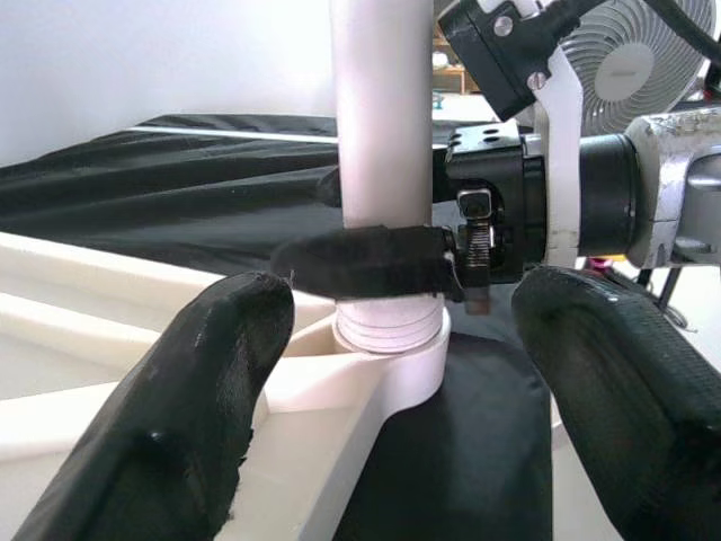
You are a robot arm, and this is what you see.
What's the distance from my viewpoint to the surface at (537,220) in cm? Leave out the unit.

16.3

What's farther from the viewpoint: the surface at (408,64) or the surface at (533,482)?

surface at (533,482)

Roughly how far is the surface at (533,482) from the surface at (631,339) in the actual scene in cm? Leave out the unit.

13.8

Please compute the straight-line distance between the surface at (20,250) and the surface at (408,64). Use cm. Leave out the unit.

25.9

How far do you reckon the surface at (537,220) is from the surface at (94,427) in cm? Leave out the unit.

14.6

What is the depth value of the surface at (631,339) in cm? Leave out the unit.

6.5

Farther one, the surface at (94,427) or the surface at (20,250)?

surface at (20,250)

